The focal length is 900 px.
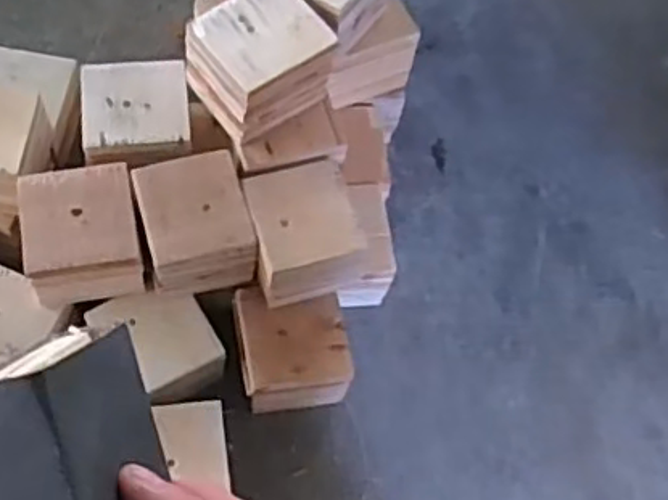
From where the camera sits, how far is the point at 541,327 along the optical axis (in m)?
0.891

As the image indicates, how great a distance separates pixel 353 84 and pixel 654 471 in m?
0.441

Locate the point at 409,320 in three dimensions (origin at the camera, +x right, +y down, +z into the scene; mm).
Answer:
(69, 66, 862)

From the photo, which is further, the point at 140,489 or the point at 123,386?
the point at 123,386

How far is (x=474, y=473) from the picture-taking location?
2.663 ft

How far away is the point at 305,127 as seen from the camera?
0.776 metres

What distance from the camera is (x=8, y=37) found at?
97.5 cm

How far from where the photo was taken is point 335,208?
2.461 feet

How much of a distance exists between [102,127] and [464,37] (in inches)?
18.38

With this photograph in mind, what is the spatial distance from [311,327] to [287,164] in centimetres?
14.0

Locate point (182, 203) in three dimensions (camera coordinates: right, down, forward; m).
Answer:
(-0.124, -0.038, 0.730)

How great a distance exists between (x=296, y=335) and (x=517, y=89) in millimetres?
419

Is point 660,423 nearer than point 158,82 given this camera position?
No

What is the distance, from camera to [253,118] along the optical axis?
73.4 cm

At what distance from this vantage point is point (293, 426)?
81.0 centimetres

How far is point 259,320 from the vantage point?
0.764m

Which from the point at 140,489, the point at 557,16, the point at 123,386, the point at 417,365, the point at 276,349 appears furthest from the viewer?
the point at 557,16

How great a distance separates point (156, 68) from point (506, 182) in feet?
1.278

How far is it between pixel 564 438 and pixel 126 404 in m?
0.598

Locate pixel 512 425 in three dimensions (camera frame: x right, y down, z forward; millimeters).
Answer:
(158, 158, 839)

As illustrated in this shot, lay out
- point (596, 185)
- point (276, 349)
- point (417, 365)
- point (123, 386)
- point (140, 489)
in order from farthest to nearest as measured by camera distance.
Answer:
point (596, 185), point (417, 365), point (276, 349), point (123, 386), point (140, 489)

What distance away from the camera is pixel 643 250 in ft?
3.095
